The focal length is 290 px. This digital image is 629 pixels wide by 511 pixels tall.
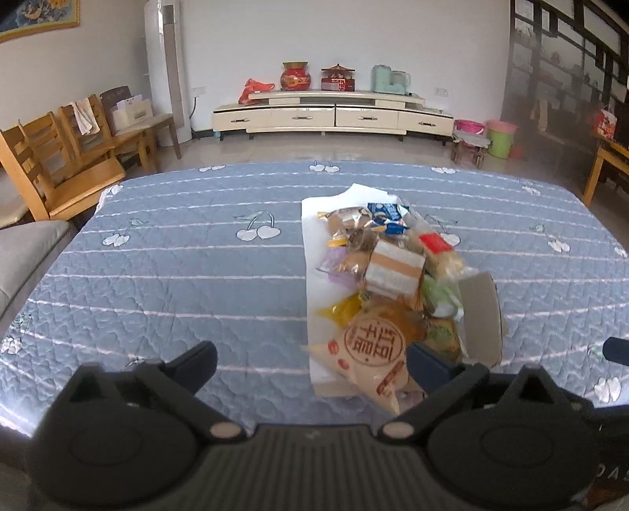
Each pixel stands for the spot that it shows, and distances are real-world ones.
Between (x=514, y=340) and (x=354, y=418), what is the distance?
0.20 metres

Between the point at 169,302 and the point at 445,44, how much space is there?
118.68 inches

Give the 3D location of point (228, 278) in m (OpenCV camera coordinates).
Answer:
(-0.104, 0.001, 0.352)

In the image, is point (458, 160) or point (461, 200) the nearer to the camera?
point (461, 200)

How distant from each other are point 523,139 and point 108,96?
12.502 ft

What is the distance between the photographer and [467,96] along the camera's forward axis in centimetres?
217.4

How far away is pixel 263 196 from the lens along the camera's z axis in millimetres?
512

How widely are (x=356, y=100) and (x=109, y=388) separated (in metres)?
2.78

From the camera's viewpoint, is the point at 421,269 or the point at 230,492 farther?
the point at 421,269

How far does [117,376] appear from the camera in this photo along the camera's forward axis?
75 millimetres

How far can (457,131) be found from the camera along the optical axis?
2072 mm

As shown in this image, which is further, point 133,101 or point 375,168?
point 133,101

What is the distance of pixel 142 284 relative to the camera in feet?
1.13

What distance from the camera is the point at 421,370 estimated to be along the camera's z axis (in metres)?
0.11

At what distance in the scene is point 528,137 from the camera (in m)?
2.20

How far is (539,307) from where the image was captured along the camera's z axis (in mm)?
303

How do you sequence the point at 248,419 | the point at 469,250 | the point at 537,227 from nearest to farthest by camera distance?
1. the point at 248,419
2. the point at 469,250
3. the point at 537,227

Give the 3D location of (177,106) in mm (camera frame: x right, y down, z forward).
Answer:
(-1335, -1686, 2330)

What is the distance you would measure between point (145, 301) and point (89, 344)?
9.3 centimetres

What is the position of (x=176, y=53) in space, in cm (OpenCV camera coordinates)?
(-134.2, -220.0, 203.4)

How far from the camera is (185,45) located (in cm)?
204.8

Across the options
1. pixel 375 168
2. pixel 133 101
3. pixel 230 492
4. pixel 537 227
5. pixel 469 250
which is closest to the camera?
pixel 230 492

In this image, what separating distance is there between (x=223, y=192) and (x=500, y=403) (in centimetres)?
55.5
